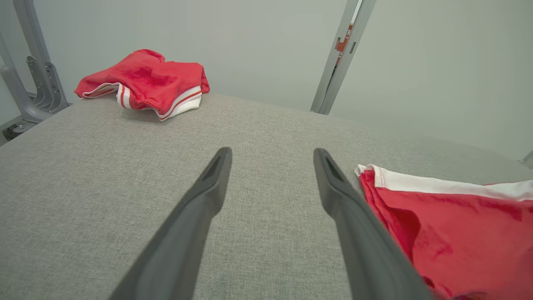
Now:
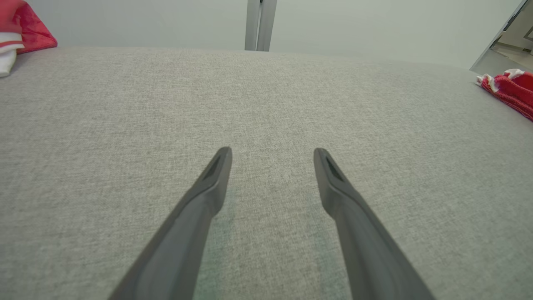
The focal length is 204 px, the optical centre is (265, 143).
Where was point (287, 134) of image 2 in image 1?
[346, 173]
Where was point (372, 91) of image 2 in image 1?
[407, 159]
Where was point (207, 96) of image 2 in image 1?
[301, 142]
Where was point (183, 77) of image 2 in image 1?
[287, 128]
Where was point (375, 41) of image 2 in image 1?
[425, 117]
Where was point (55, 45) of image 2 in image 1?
[208, 91]
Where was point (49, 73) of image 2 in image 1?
[218, 112]
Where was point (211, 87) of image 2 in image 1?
[303, 137]
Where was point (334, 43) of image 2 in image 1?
[387, 113]
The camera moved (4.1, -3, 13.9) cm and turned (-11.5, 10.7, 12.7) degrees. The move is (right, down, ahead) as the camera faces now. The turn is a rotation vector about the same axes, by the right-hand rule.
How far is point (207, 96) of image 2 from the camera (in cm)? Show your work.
Same point in image 1: (301, 142)
Lens distortion: small
Without the rotation = (301, 142) rotated by (11.5, -10.7, -12.7) degrees = (257, 97)
Parallax in x = 257 - 207 = 50 px
Pixels from centre = 257 - 265 = -8 px
Depth = (focal length * move right - pixels from centre * move ahead) / parallax = (204 * 4.1 - (-8) * 13.9) / 50 = (836.4 - (-111.2)) / 50 = 947.6 / 50 = 19.0 cm
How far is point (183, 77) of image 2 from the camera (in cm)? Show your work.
Same point in image 1: (287, 128)
Lens distortion: small
Without the rotation = (287, 128) rotated by (11.5, -10.7, -12.7) degrees = (240, 85)
Parallax in x = 240 - 183 = 57 px
Pixels from centre = 240 - 265 = -25 px
Depth = (focal length * move right - pixels from centre * move ahead) / parallax = (204 * 4.1 - (-25) * 13.9) / 57 = (836.4 - (-347.5)) / 57 = 1183.9 / 57 = 20.8 cm
